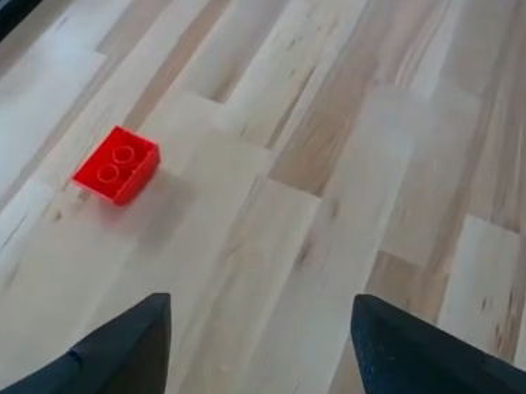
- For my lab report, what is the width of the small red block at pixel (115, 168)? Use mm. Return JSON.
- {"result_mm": 36}
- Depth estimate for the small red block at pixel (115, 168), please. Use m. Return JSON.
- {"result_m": 0.277}
